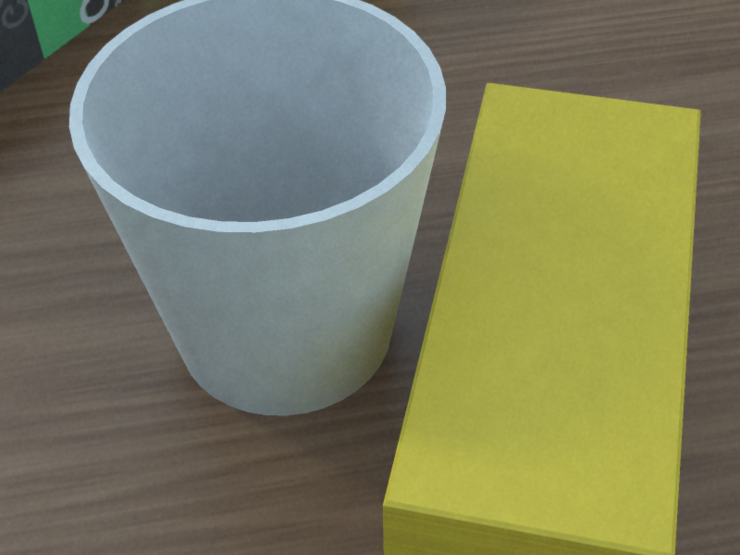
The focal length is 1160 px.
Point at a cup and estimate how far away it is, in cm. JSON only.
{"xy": [266, 153], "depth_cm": 32.8}
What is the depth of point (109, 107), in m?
0.28
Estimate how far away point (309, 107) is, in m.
0.32
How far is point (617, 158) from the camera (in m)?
0.31
